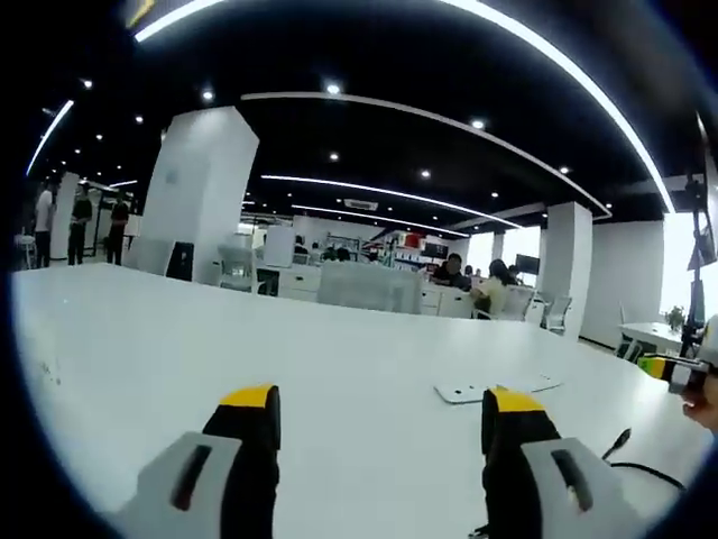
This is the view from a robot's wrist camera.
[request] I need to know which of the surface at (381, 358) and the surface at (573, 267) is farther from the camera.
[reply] The surface at (573, 267), by depth.
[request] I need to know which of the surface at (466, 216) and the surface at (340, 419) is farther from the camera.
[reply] The surface at (466, 216), by depth.
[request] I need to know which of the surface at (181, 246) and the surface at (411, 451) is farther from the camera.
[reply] The surface at (181, 246), by depth.
